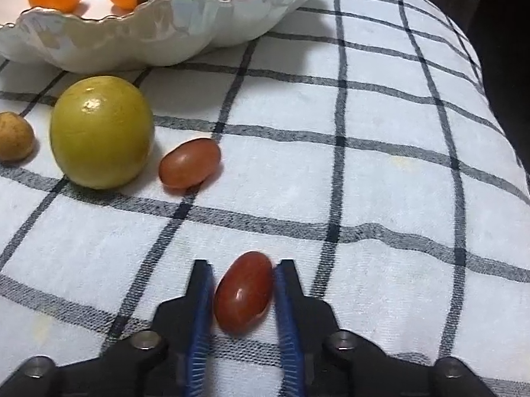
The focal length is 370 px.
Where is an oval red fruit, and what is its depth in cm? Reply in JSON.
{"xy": [242, 295], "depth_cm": 11.0}
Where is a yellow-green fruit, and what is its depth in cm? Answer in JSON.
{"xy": [101, 121], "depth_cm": 13.1}
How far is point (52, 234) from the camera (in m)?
0.137
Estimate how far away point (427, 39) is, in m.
0.259
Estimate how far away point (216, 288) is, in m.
0.127
